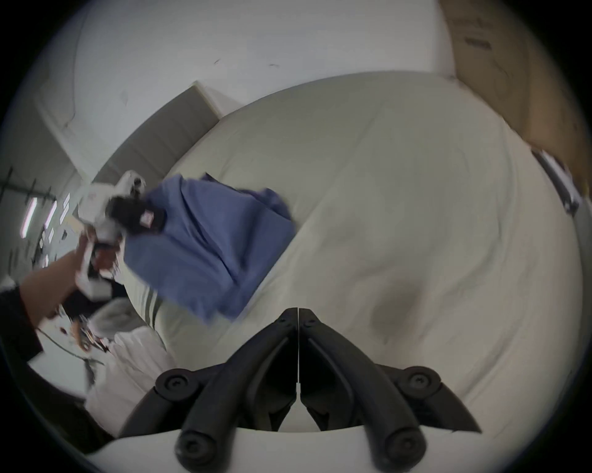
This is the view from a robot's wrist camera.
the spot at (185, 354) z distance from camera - 18.5 centimeters
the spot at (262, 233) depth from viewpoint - 20.5 centimeters
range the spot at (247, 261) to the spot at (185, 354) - 17.7 centimeters
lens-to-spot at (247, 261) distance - 19.9 centimeters
